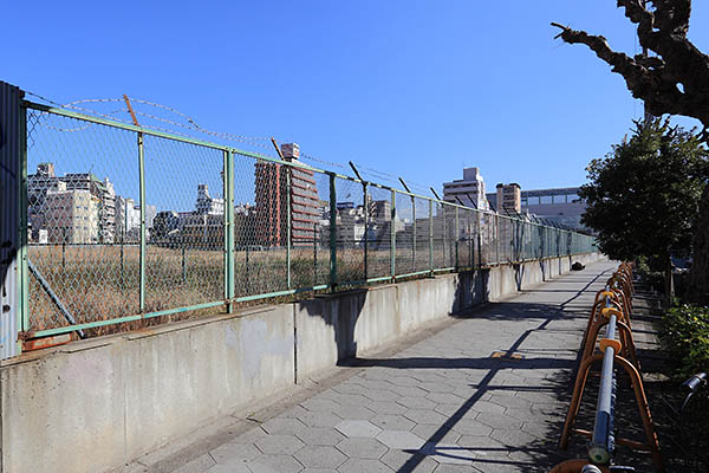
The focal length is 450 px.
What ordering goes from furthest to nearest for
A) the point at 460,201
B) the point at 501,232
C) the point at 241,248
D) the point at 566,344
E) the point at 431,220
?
the point at 501,232 > the point at 460,201 > the point at 431,220 > the point at 566,344 > the point at 241,248

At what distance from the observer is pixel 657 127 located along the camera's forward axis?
1147cm

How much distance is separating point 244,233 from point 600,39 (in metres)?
7.71

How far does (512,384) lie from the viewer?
206 inches

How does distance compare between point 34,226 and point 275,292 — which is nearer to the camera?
point 34,226

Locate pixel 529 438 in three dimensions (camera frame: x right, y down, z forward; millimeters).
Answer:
(1471, 1689, 3744)

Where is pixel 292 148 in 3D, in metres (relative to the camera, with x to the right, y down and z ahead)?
(-0.80, -1.14, 5.79)

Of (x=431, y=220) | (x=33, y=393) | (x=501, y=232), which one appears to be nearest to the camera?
(x=33, y=393)

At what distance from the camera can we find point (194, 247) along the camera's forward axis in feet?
13.9

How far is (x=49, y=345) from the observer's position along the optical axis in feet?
9.95

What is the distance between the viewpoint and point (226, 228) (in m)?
4.56

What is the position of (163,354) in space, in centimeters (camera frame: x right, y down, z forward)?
(-154, 95, 359)

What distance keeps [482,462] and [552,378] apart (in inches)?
104

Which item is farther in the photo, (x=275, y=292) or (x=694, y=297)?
(x=694, y=297)

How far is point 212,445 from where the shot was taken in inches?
142

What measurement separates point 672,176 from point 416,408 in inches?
380

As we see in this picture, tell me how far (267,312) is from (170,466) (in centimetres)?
178

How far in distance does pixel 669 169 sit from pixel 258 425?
11.0 meters

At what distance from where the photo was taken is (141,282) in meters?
3.65

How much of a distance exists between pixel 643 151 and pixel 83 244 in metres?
11.9

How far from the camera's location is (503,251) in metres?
16.1

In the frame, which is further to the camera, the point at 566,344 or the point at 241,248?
the point at 566,344

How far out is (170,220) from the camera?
3.91m
